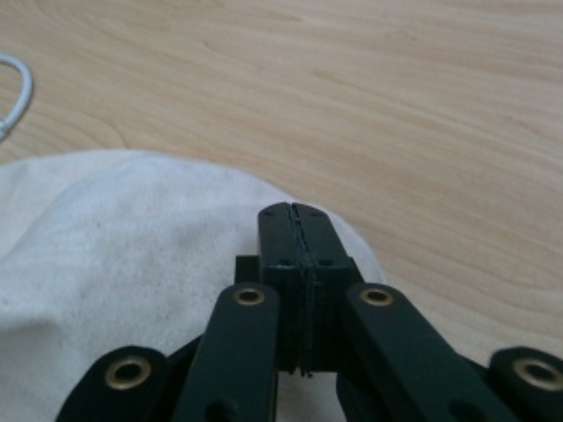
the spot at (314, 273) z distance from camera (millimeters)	80
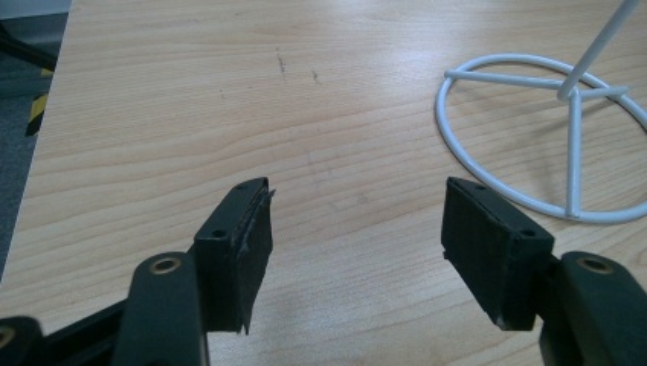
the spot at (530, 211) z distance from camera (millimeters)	171
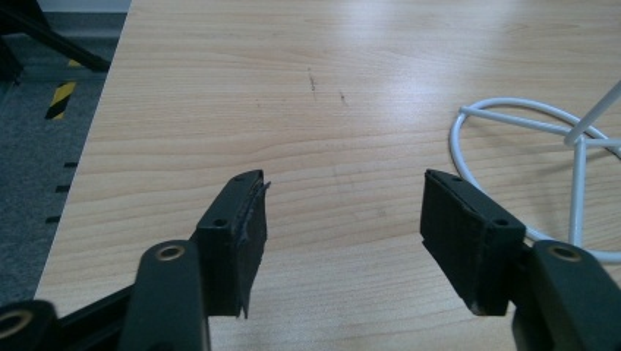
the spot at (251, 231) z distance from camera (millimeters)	82
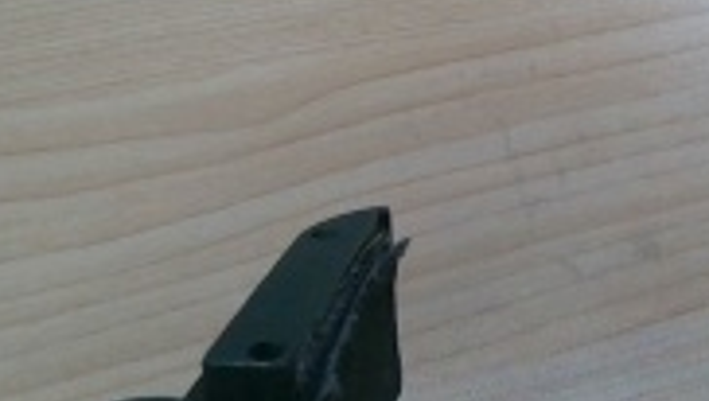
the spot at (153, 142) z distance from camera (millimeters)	197
